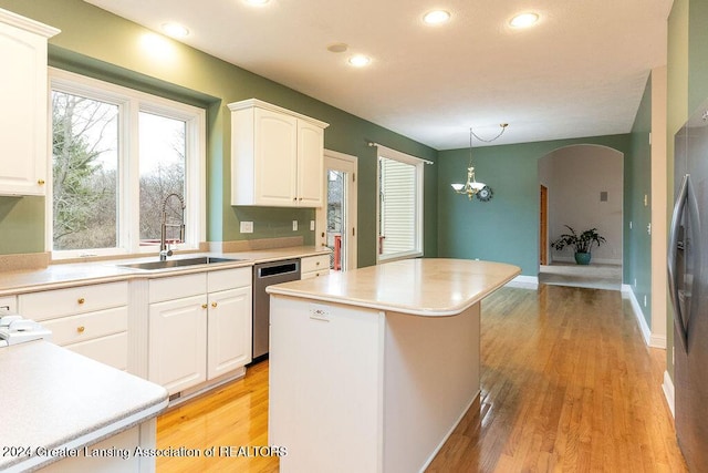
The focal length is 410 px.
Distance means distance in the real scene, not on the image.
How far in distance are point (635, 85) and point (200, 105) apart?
421 centimetres

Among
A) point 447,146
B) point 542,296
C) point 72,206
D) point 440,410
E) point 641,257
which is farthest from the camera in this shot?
point 447,146

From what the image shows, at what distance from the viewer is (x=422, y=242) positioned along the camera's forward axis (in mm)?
7359

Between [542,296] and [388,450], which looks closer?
[388,450]

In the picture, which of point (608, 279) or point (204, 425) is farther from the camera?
point (608, 279)

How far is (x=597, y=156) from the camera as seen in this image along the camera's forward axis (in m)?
10.4

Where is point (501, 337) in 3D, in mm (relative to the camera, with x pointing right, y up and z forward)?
(1475, -1005, 4082)

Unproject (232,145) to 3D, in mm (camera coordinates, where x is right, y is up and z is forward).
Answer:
(-1052, 788, 3551)

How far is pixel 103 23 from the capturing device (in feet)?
8.64

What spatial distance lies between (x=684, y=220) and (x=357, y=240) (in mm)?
3867

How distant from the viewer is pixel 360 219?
215 inches

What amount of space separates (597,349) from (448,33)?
301cm

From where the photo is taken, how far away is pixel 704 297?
1.55 metres

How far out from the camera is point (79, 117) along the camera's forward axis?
110 inches

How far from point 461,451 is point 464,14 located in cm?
264

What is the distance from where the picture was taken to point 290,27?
2895mm

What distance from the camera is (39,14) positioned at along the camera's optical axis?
7.68 ft

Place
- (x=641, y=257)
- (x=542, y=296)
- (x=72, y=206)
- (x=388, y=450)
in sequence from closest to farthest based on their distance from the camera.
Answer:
(x=388, y=450), (x=72, y=206), (x=641, y=257), (x=542, y=296)

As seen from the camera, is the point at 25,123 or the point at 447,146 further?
the point at 447,146

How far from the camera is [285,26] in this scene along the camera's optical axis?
2.88 metres

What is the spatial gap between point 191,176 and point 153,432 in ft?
10.0

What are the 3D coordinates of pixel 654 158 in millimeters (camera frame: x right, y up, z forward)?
(2745, 708, 3736)

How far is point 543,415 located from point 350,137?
382 cm
